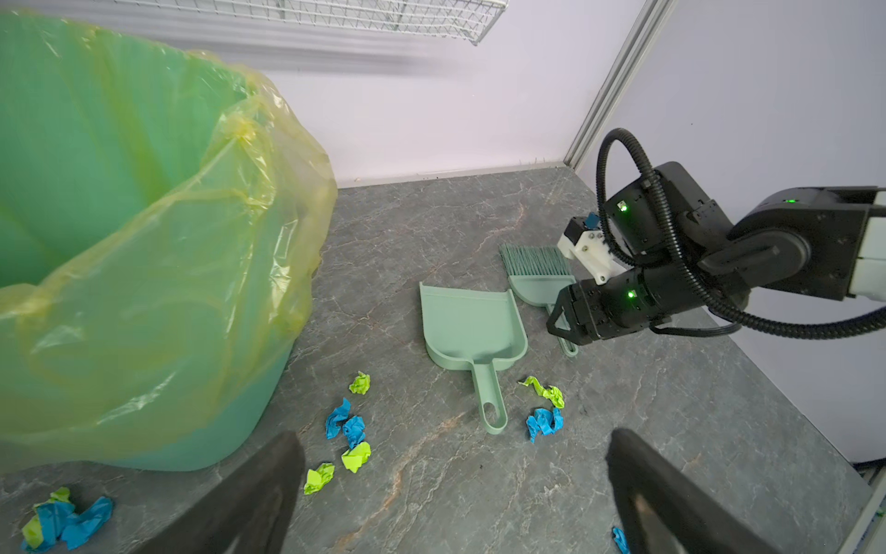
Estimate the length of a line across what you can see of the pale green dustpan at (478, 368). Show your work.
True size ≈ 18.4 cm
Opposite edges: (471, 290), (483, 423)
Size in the image = √((483 - 471)² + (423 - 290)²) = 134 px
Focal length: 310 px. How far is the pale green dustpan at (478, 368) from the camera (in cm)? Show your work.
Depth = focal length × true size / size in the image = 310 × 18.4 / 134 = 42.6 cm
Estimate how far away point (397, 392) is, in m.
0.366
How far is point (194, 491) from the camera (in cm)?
27.7
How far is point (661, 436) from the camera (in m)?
0.405
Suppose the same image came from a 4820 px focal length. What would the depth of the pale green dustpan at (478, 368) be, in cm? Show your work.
Depth = focal length × true size / size in the image = 4820 × 18.4 / 134 = 661.9 cm
